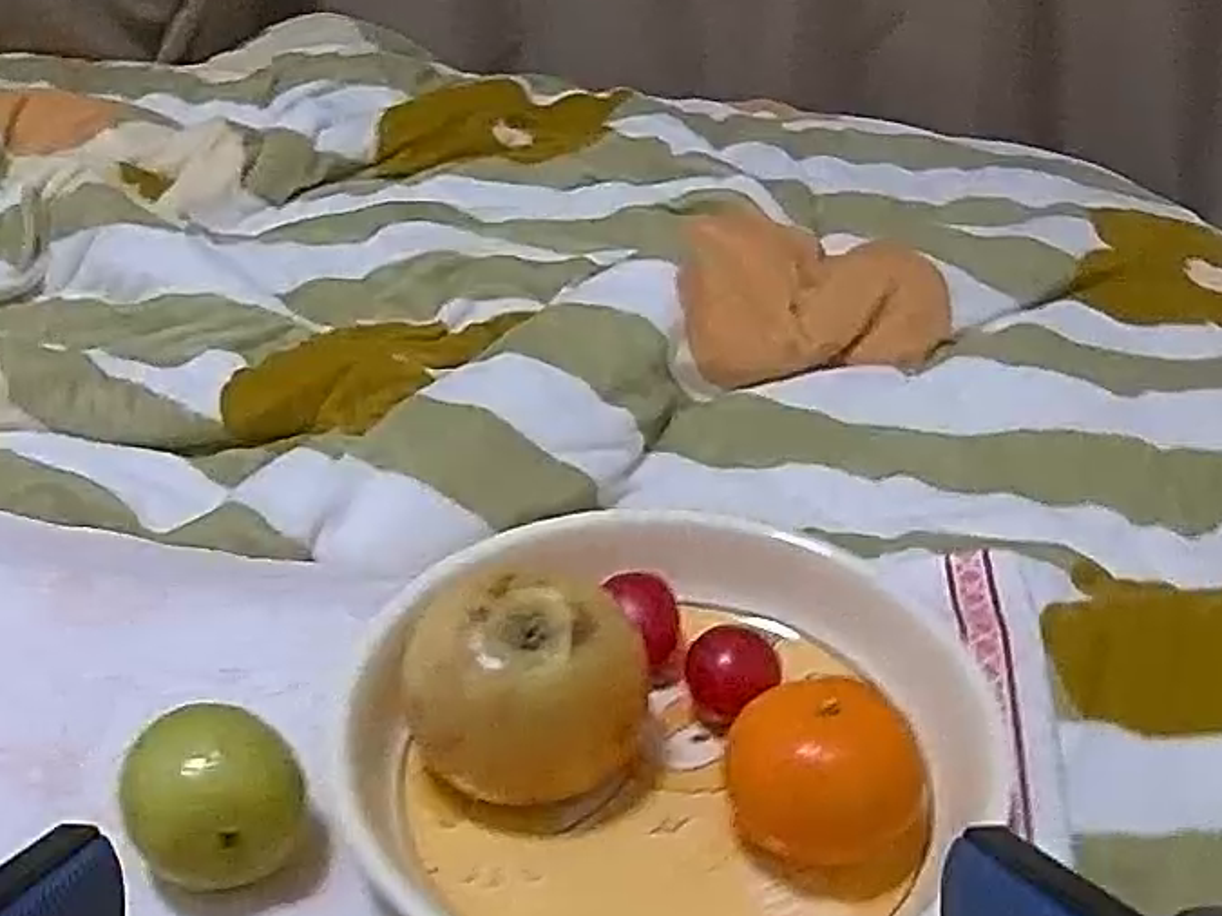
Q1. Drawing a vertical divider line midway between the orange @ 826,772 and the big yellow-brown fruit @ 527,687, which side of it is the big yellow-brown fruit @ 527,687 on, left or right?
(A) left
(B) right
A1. (A)

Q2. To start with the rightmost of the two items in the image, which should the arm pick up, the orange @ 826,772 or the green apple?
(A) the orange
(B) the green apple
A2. (A)

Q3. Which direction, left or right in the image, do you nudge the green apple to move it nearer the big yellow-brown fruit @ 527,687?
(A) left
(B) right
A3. (B)

